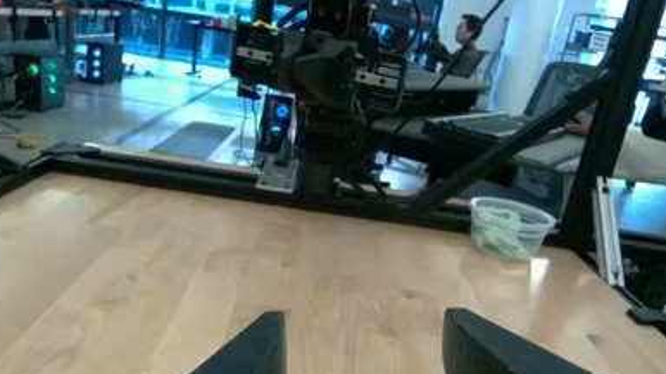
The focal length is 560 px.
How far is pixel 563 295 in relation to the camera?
611 millimetres

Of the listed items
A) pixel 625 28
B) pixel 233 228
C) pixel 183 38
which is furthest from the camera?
pixel 183 38

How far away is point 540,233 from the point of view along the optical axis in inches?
27.29

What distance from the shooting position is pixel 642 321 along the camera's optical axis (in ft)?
1.873

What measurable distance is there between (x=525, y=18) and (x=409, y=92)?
13.888 feet

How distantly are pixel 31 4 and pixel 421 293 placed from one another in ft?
14.115

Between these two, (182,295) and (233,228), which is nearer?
(182,295)

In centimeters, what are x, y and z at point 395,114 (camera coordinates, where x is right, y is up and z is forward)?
(11.7, 13.4, 107.0)

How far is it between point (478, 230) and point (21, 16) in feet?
13.728

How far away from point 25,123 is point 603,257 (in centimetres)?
385.9

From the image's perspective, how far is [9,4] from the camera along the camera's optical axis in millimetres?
3777

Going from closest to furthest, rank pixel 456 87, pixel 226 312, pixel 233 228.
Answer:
pixel 226 312 < pixel 233 228 < pixel 456 87

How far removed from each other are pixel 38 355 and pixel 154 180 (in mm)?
407

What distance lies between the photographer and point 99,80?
16.117ft

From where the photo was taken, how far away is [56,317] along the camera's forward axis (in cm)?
40.7

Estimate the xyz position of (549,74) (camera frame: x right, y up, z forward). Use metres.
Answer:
(0.861, 0.442, 2.300)

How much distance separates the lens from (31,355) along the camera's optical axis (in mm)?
359

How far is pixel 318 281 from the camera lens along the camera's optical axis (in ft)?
1.791

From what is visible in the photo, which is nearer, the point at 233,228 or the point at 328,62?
the point at 328,62

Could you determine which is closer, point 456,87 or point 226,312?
point 226,312

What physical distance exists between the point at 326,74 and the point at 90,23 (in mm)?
4850

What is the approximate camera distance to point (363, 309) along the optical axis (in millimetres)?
504

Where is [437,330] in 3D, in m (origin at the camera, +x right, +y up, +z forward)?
(0.091, -0.126, 0.487)
